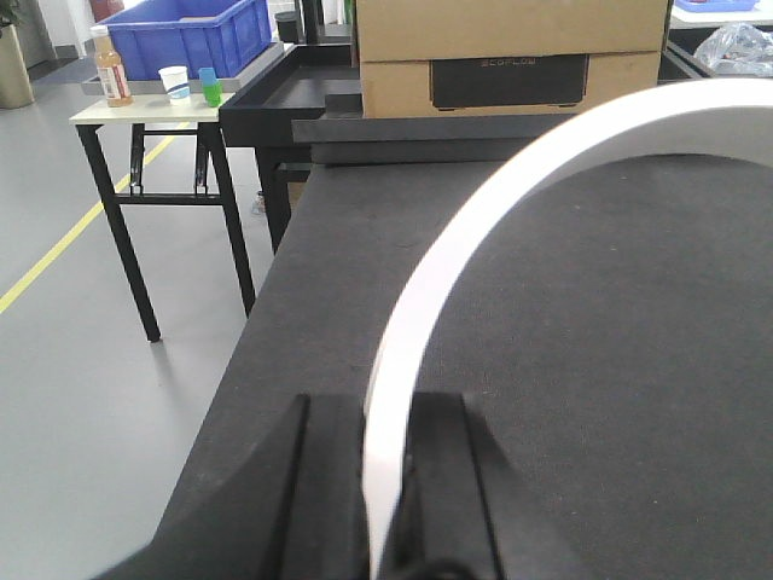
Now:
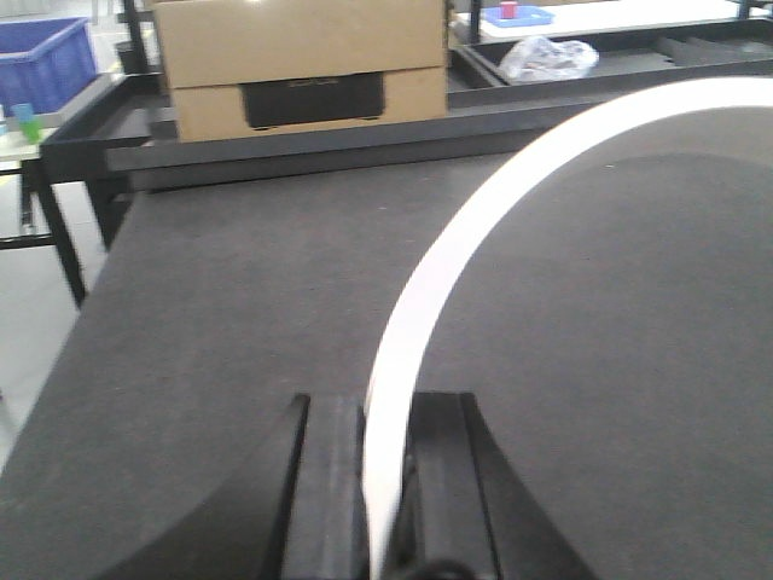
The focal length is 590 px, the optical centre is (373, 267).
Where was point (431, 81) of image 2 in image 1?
[642, 68]
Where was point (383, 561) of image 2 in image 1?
moved
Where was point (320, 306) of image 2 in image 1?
[512, 310]
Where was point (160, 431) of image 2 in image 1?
hidden
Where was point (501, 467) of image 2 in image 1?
on the gripper
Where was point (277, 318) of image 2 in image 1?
[464, 317]
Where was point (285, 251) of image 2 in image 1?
hidden
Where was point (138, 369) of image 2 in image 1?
[324, 351]
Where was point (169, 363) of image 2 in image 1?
[355, 350]
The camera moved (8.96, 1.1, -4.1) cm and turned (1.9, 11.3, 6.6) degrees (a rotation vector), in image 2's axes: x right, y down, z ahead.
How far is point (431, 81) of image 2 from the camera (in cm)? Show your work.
Match in image 1: (642, 68)
Lens distortion: small
With the camera's turn undone = (642, 68) rotated by (-1.9, -11.3, -6.6) degrees = (489, 80)
Disparity in x = 489 - 431 = 58 px
Pixels from centre = 489 - 373 = 116 px
Depth = (focal length × move right - pixels from centre × move ahead) / disparity = (590 × 8.96 - 116 × (-4.1)) / 58 = (5286.4 - (-475.6)) / 58 = 5762 / 58 = 99.3 cm
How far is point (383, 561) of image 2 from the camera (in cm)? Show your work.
Match in image 1: it moved, so can't triangulate
Estimated depth ≈ 8.7 cm
